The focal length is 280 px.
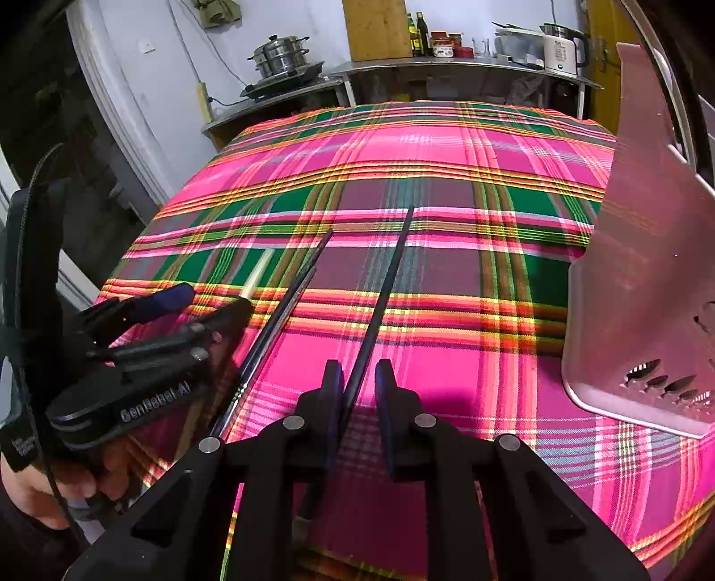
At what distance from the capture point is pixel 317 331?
148mm

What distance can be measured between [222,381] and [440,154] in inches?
10.13

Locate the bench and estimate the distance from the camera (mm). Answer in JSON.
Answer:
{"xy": [447, 148], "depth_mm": 233}

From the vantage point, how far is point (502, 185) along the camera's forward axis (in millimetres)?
185

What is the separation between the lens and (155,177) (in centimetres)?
90.3

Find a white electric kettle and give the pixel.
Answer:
(560, 48)

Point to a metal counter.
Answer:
(417, 62)

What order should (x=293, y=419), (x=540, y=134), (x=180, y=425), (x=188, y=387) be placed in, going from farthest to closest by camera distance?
(x=540, y=134), (x=180, y=425), (x=188, y=387), (x=293, y=419)

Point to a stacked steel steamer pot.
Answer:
(279, 56)

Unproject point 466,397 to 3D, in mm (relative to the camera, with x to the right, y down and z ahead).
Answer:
(49, 43, 109)

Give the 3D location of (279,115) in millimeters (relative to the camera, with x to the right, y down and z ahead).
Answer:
(-366, -899, 1087)

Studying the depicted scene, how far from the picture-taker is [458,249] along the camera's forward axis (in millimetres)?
158

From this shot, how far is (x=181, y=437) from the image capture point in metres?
0.125

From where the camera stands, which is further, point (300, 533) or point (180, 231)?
point (180, 231)

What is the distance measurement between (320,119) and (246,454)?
0.488 meters

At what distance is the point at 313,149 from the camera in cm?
30.3

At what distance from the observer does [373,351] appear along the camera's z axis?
13.3cm

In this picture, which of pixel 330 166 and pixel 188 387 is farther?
pixel 330 166

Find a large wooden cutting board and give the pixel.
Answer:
(378, 29)

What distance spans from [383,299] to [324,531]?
121 millimetres

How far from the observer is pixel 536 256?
0.143 meters

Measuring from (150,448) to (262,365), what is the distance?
0.343 ft
